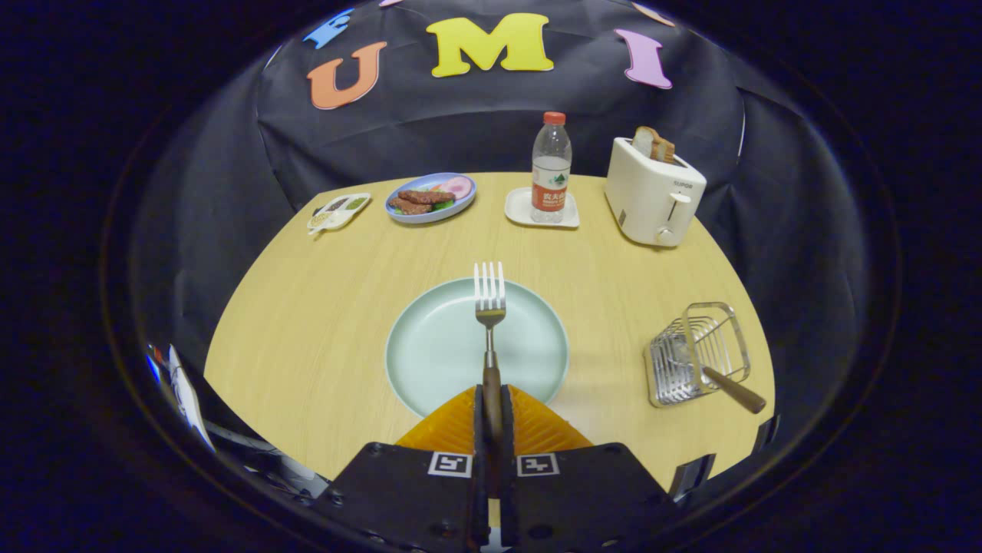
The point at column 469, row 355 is zero millimetres above the table.
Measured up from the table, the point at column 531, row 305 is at eighteen millimetres.
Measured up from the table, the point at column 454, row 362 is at zero millimetres.
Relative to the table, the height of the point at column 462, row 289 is seventeen millimetres.
